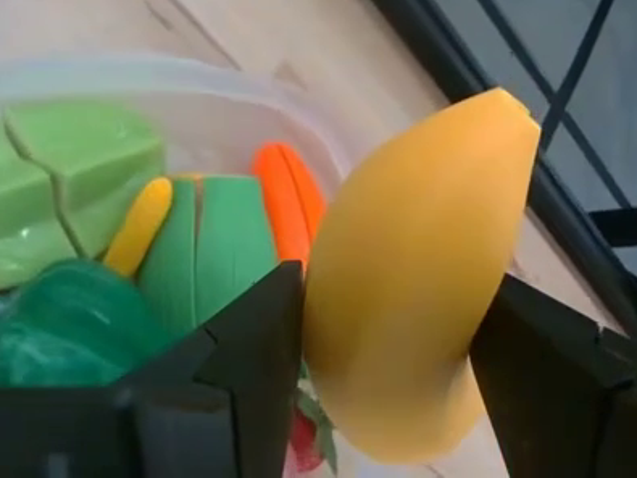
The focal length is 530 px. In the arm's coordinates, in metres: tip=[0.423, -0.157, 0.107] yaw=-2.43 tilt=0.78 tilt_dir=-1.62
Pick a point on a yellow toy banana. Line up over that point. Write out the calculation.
Yellow toy banana: at (423, 218)
Going straight down, the gripper lands at: (187, 281)
Offset right in the image: about -0.016 m (as if seen from straight overhead; perspective puts the point's pixel right of the landing spot)
Offset up in the image: about 0.009 m
Image right, in the arm's axes = (cos(yaw), sin(yaw)) = (cos(-2.43), sin(-2.43)) = (-0.757, -0.653)
Image up, in the arm's axes = (-sin(yaw), cos(yaw)) = (0.653, -0.757)
Move = offset right * image right + offset up * image up = -0.016 * (-0.757, -0.653) + 0.009 * (0.653, -0.757) = (0.018, 0.004) m
Target = tip + move = (0.423, -0.157) + (0.018, 0.004) = (0.441, -0.153) m
Length of the move = sqrt(0.018^2 + 0.004^2) = 0.018 m
Already lined up (within 0.02 m)? 0.018 < 0.02, so yes
